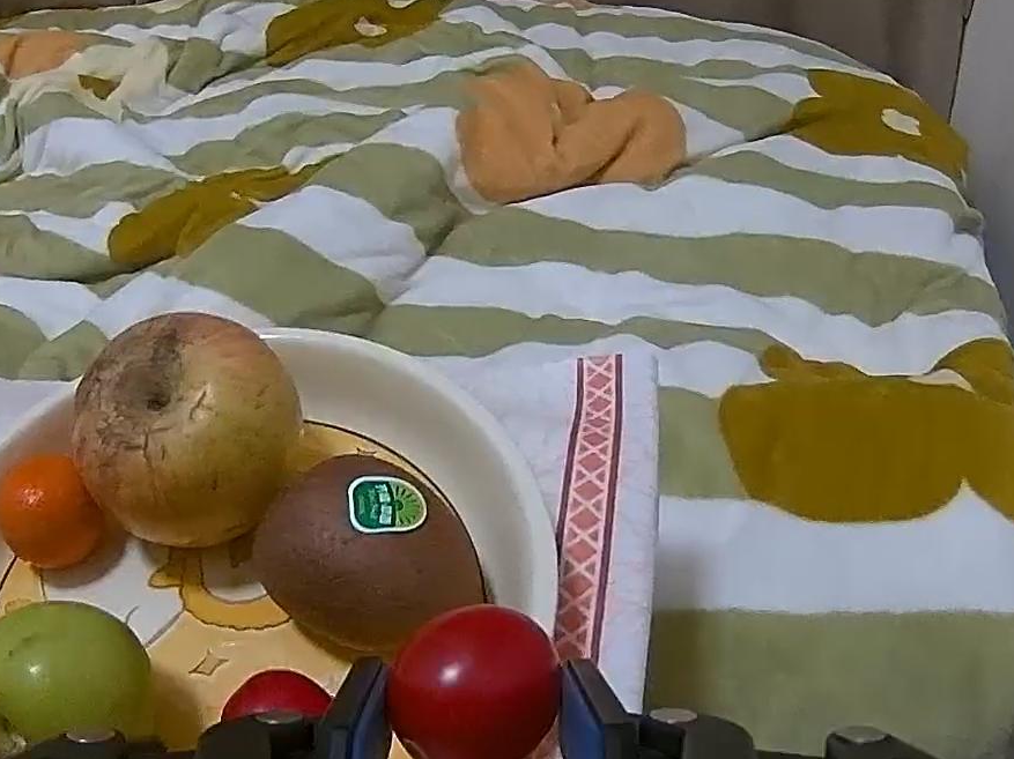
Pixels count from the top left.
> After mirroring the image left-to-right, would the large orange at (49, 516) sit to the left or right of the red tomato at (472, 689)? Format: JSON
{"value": "right"}
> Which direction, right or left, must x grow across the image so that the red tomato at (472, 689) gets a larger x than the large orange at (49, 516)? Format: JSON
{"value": "right"}
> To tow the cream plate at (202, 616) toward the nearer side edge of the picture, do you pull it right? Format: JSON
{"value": "no"}
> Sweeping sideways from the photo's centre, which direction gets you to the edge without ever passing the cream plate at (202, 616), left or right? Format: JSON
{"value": "right"}
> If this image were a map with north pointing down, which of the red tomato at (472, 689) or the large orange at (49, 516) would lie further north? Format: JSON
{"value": "the red tomato"}
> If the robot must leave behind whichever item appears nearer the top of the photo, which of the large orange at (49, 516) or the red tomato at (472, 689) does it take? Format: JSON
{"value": "the red tomato"}
